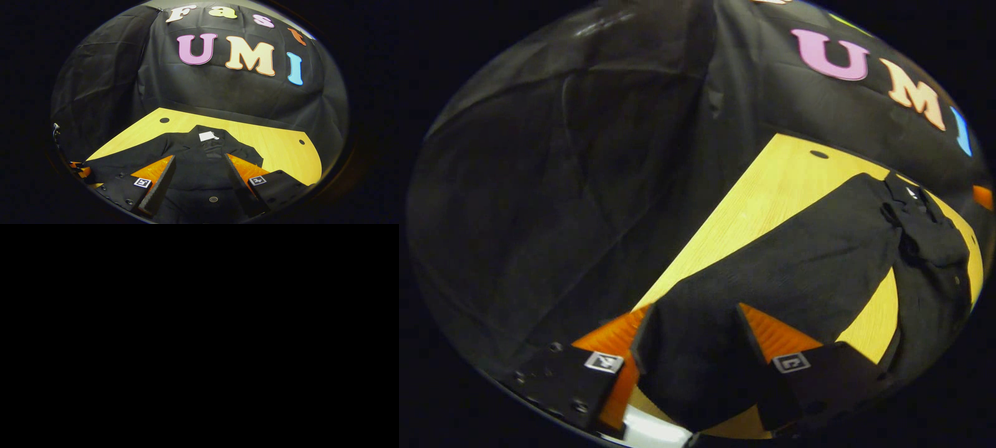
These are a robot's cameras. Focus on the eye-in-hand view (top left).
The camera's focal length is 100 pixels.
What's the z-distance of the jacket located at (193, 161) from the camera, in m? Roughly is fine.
0.31
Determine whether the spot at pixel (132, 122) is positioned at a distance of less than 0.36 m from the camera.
nope
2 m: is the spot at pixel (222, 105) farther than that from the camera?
nope
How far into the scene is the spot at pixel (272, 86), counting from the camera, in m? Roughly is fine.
0.54
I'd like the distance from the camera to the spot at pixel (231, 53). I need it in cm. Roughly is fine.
51
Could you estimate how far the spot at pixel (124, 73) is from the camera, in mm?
578
